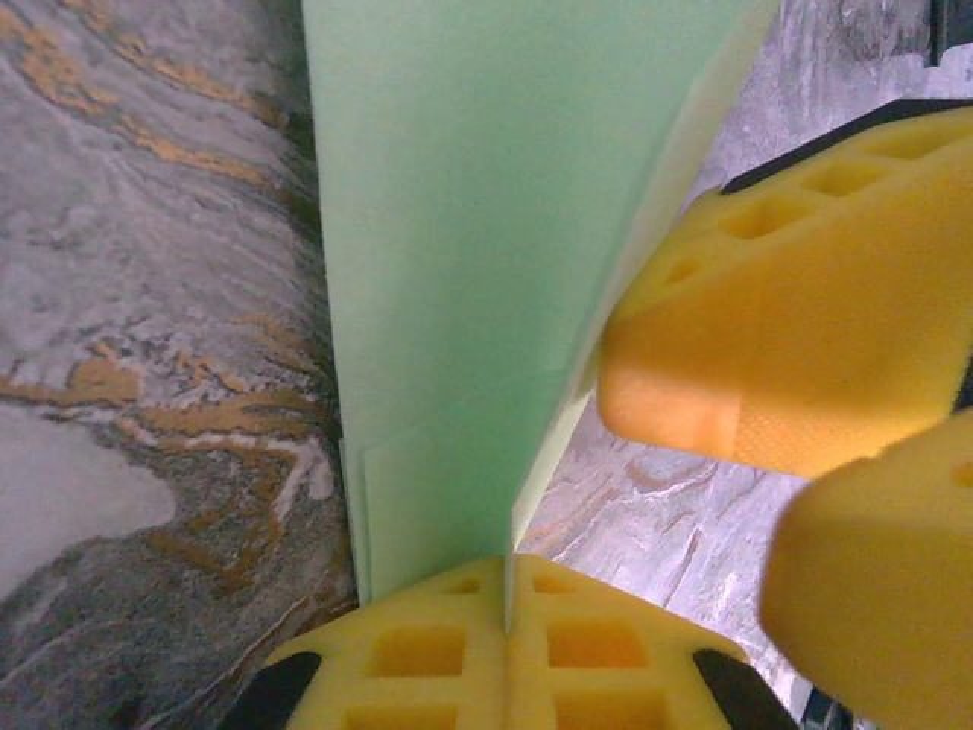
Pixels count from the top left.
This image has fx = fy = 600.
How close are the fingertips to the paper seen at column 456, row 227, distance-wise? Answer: The fingertips are 2.2 in from the paper seen at column 456, row 227.
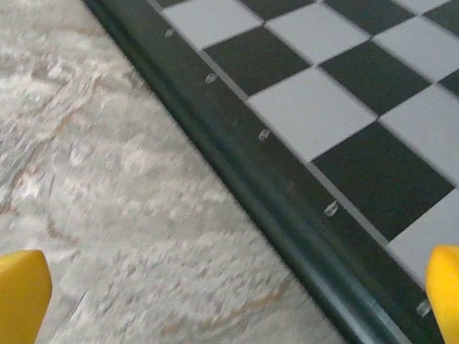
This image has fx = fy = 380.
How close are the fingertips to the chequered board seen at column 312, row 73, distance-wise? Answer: The fingertips are 4.3 in from the chequered board seen at column 312, row 73.
